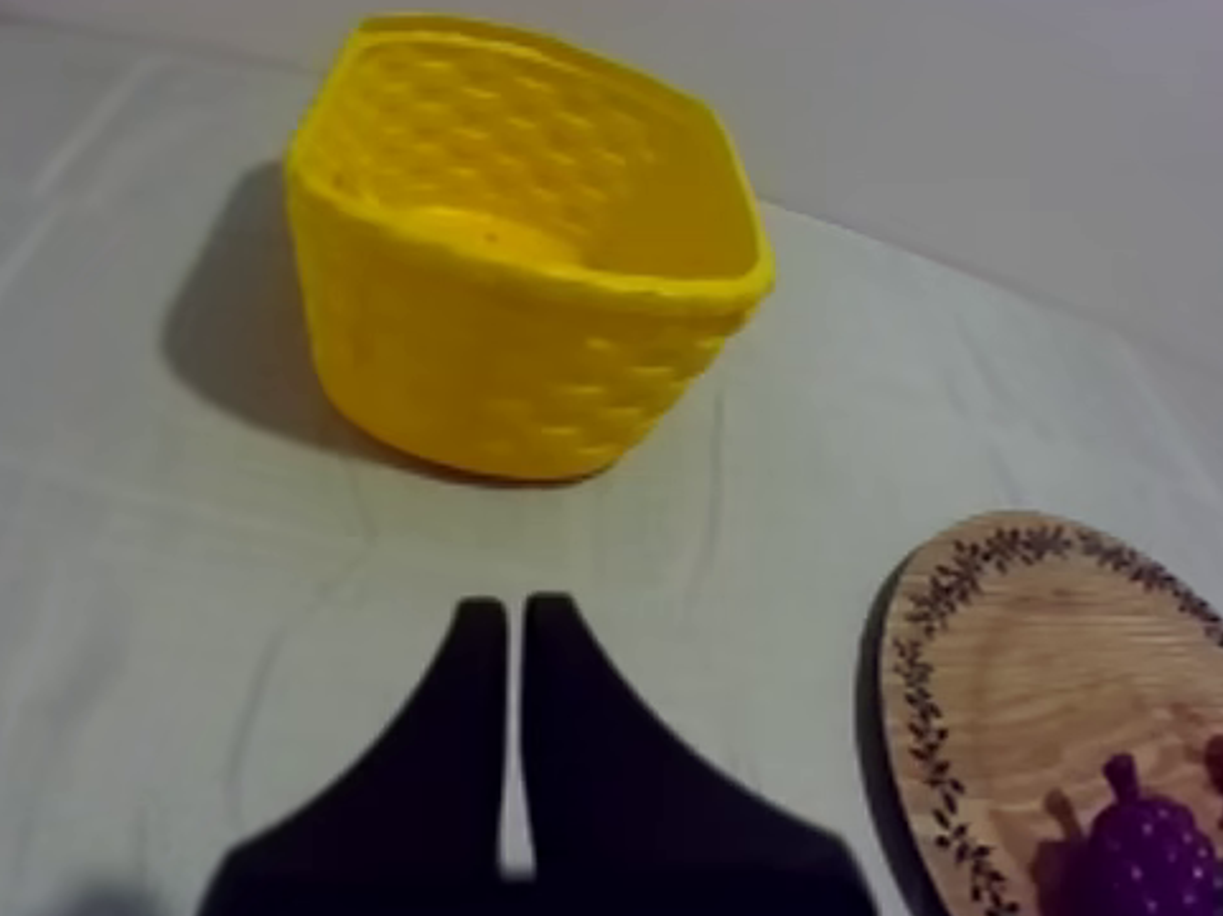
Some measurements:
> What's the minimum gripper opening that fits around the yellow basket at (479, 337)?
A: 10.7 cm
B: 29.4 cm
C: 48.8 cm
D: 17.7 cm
D
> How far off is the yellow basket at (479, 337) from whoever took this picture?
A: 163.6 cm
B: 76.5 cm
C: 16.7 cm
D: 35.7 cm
D
